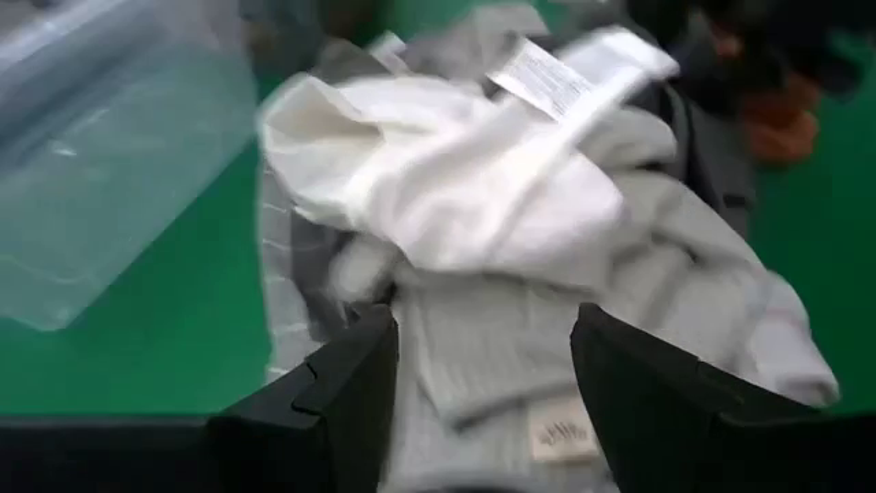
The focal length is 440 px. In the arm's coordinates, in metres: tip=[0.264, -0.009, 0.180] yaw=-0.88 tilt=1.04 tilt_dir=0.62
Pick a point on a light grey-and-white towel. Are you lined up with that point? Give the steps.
Light grey-and-white towel: pixel (479, 343)
Where the gripper would land, going straight down: (439, 440)
Gap right in the picture ≈ 0.019 m
Gap up in the picture ≈ 0.045 m
Picture right, in the arm's axes = (cos(yaw), sin(yaw)) = (cos(-0.88), sin(-0.88)) = (0.637, -0.771)
Picture up, in the arm's axes = (-sin(yaw), cos(yaw)) = (0.771, 0.637)
Move = gap right · picture right + gap up · picture up = 0.019 · (0.637, -0.771) + 0.045 · (0.771, 0.637) = (0.047, 0.014) m
Goal = tip + move = (0.264, -0.009) + (0.047, 0.014) = (0.311, 0.005) m
Length of the move = √(0.047² + 0.014²) = 0.049 m
Lined up (within 0.02 m)? 0.049 ≥ 0.02, so no
